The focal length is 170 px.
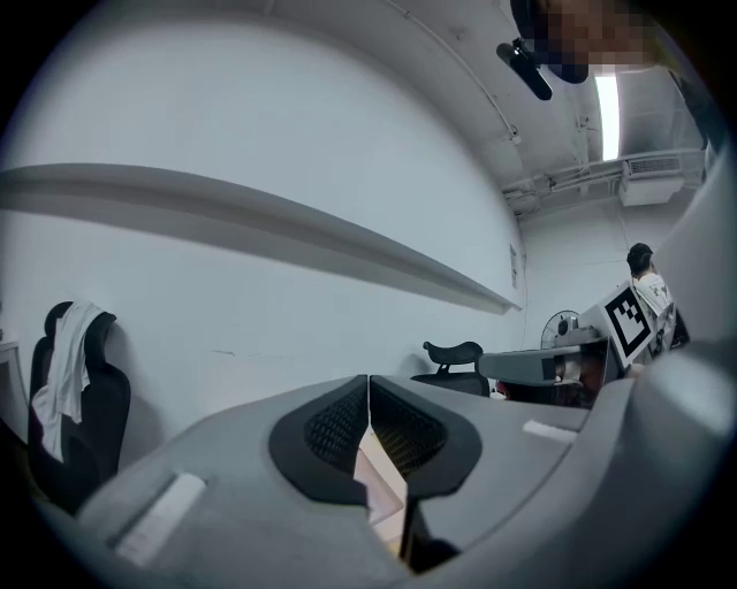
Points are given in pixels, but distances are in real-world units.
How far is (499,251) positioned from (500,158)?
147.7cm

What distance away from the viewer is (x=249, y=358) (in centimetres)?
53.7

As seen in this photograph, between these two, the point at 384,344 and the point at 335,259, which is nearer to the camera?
the point at 335,259

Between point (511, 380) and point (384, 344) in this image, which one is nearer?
point (511, 380)

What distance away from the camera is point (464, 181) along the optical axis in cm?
131.6

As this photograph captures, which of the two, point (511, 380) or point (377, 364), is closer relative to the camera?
point (511, 380)

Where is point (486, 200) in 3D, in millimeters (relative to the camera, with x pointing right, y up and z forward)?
(1333, 1054, 1642)

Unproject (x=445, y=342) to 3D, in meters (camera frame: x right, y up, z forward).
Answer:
(0.558, -0.374, 1.213)

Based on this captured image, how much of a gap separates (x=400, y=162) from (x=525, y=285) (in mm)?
3252

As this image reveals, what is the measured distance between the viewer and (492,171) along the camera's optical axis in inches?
79.32

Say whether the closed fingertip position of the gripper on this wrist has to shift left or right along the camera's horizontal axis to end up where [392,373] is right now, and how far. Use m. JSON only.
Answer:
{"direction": "right", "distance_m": 0.113}

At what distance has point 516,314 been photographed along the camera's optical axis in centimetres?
244.0

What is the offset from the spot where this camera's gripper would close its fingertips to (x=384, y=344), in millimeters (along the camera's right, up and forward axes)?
(64, -220, 774)

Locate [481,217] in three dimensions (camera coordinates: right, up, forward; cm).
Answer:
(109.1, 72.9, 145.4)

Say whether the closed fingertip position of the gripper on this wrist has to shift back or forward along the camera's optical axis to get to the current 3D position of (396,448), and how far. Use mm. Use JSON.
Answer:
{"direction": "back", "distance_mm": 33}

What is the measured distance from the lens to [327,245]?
0.734 meters

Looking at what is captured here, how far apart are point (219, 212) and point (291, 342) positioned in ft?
1.876

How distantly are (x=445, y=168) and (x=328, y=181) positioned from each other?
3.492 feet

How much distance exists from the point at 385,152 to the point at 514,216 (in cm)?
346.6

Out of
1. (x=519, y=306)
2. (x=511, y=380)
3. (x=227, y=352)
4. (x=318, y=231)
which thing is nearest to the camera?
(x=511, y=380)

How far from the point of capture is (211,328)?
1.546 ft

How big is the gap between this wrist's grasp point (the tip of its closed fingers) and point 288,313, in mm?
612

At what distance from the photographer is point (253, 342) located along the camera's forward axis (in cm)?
55.1

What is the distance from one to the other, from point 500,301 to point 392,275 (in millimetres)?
1944

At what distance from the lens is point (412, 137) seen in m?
0.916

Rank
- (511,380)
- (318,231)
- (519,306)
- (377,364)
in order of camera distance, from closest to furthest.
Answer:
(511,380) < (318,231) < (377,364) < (519,306)

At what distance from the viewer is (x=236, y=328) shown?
0.521 meters
